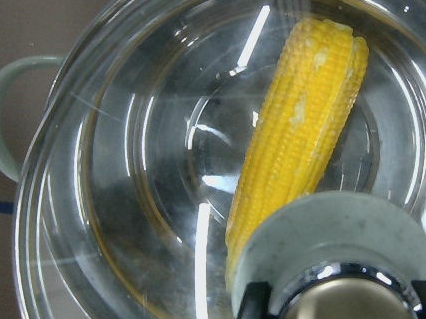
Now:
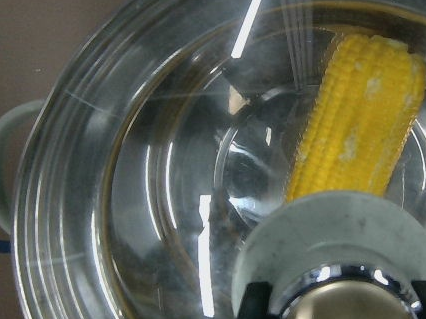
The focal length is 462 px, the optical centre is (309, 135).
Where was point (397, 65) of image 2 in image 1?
[340, 43]
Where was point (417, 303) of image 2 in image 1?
moved
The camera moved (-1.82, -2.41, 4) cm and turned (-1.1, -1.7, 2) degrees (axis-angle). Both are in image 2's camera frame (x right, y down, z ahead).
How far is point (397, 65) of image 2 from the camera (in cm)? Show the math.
Match in image 1: (340, 43)
Lens distortion: small
Without the rotation = (340, 43) rotated by (1.1, 1.7, -2) degrees = (351, 32)
Parallax in x = 351 - 397 = -46 px
Pixels from centre = 351 - 309 = 42 px
Depth = (focal length * move right - pixels from centre * move ahead) / parallax = (462 * (-1.82) - 42 * 4) / (-46) = (-840.84 - 168) / (-46) = -1008.84 / (-46) = 21.9 cm
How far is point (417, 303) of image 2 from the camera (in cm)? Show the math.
Match in image 1: it moved, so can't triangulate
Depth: about 13.3 cm
